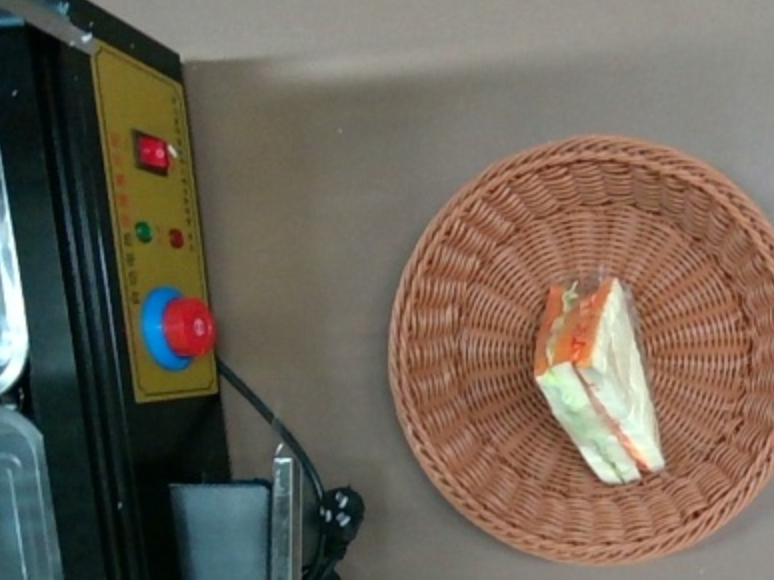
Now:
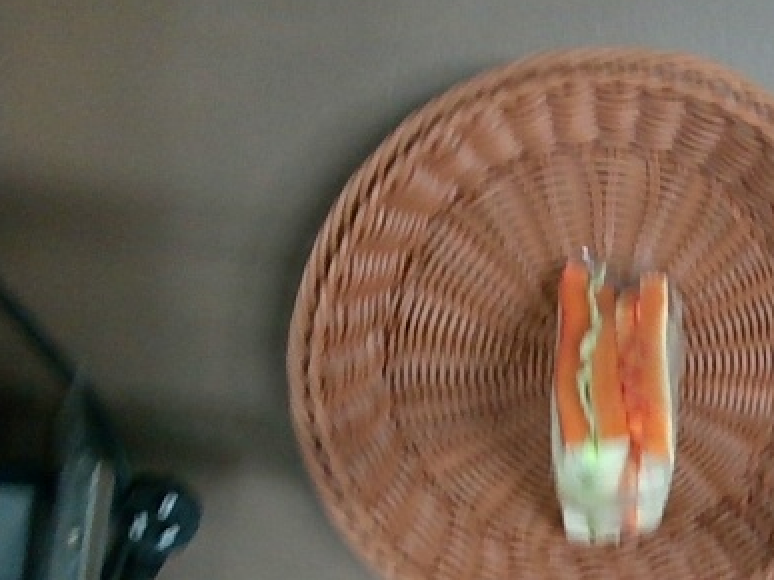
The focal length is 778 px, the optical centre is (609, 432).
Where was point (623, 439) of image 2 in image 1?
[567, 366]
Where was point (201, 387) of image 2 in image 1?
[355, 425]
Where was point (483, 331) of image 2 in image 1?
[514, 348]
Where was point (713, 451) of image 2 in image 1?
[700, 403]
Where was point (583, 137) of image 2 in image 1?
[549, 209]
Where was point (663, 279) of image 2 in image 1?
[612, 279]
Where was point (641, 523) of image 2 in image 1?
[642, 454]
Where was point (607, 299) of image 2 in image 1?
[575, 300]
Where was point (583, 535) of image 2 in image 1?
[614, 478]
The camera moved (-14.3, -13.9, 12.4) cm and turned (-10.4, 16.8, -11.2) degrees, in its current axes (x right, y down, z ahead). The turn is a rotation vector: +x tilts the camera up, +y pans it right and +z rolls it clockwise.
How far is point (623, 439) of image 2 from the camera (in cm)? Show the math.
In image 1: (567, 366)
Lens distortion: small
Corrected for the turn = (567, 366) rotated by (10.4, -16.8, 11.2) degrees = (353, 180)
Disparity in x = 353 − 623 = -270 px
Pixels from centre = 353 − 609 = -256 px
Depth = (focal length × move right − pixels from centre × move ahead) / disparity = (778 × (-14.3) − (-256) × 12.4) / (-270) = (-11125.4 − (-3174.4)) / (-270) = -7951 / (-270) = 29.4 cm
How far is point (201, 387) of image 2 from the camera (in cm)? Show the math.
In image 1: (355, 425)
Lens distortion: small
Corrected for the turn = (355, 425) rotated by (10.4, -16.8, 11.2) degrees = (79, 185)
Disparity in y = 185 − 387 = -202 px
Pixels from centre = 185 − 432 = -247 px
Depth = (focal length × move down − pixels from centre × move ahead) / disparity = (778 × (-13.9) − (-247) × 12.4) / (-202) = (-10814.2 − (-3062.8)) / (-202) = -7751.4 / (-202) = 38.4 cm
